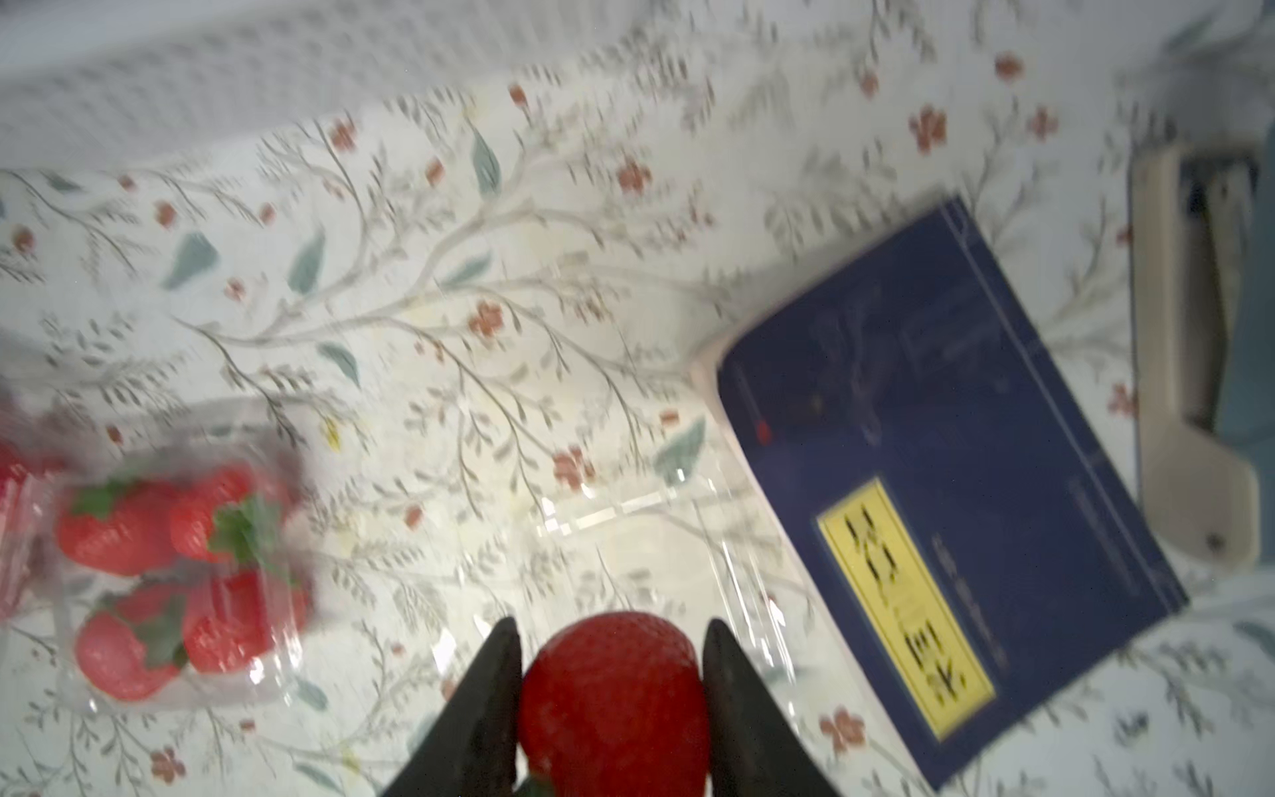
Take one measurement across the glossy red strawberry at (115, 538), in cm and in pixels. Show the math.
Physical size ≈ 3.7 cm
Opposite edges: (115, 574), (116, 481)
Size in pixels = √((116 − 115)² + (574 − 481)²) = 93 px
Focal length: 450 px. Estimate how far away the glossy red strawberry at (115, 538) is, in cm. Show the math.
Distance from the camera = focal length × physical size / size in pixels = 450 × 3.7 / 93 = 17.9 cm
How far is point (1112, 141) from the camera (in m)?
0.189
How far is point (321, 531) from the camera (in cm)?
21.6
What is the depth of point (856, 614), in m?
0.178
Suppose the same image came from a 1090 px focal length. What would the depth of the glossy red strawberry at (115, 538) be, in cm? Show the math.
Distance from the camera = focal length × physical size / size in pixels = 1090 × 3.7 / 93 = 43.4 cm
